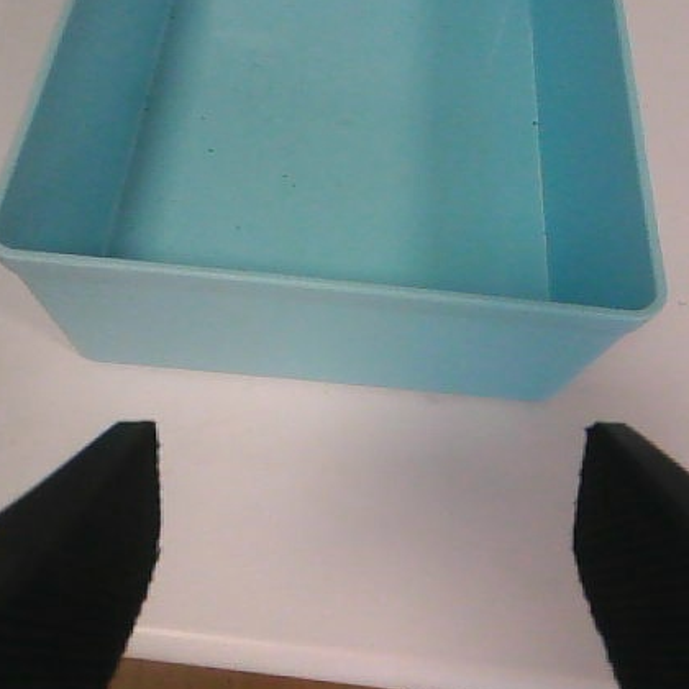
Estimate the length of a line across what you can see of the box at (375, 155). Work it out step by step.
Real size: about 23.5 cm
Endpoints: (17, 155), (642, 155)
Size in pixels = 642 - 17 = 625 px
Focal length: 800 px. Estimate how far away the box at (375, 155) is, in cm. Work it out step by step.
Depth = focal length * real size / size in pixels = 800 * 23.5 / 625 = 30.1 cm
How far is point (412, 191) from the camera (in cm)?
41.5
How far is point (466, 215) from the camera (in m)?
0.412
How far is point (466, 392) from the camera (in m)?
0.362
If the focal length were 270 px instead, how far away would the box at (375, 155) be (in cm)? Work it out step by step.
Depth = focal length * real size / size in pixels = 270 * 23.5 / 625 = 10.2 cm
